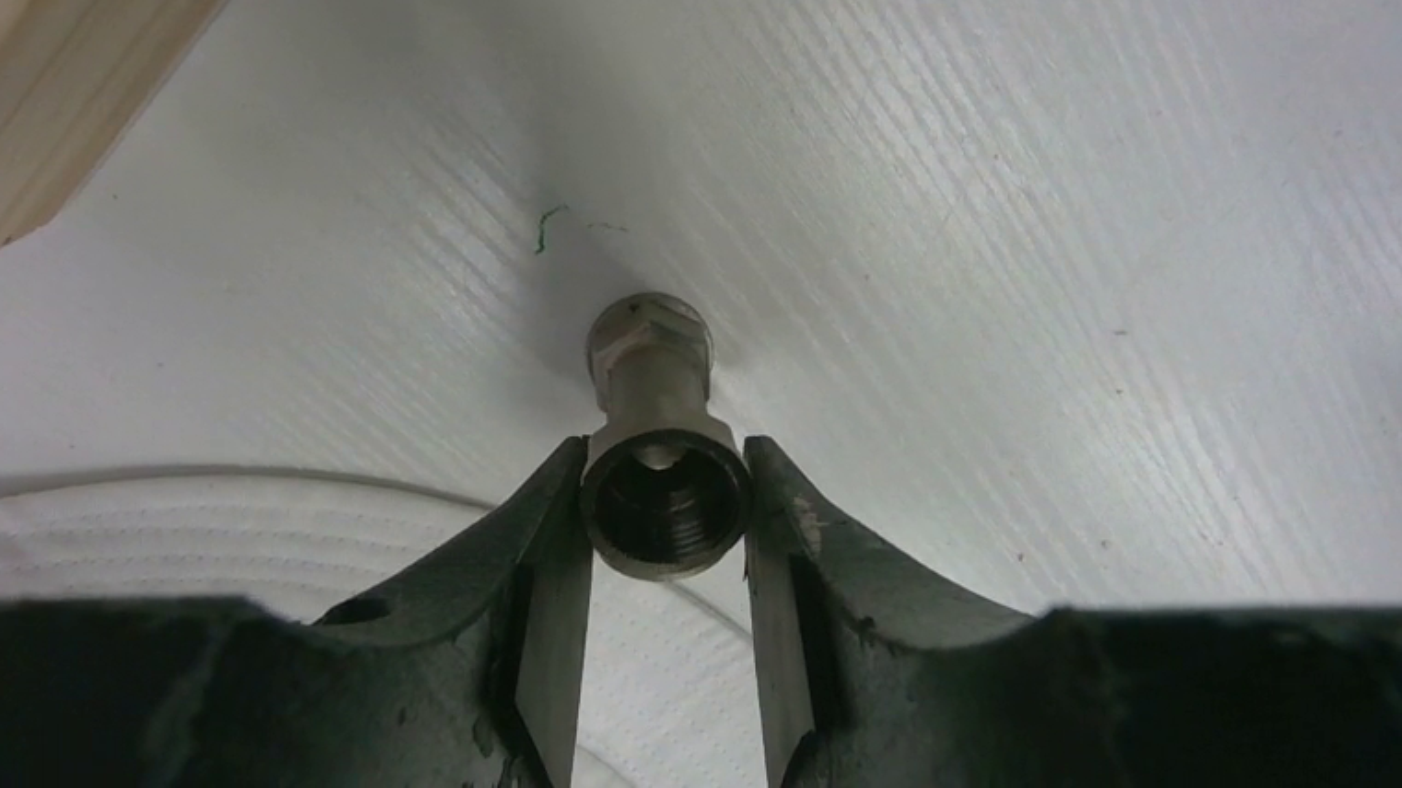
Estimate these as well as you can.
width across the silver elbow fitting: 21mm
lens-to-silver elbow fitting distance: 127mm
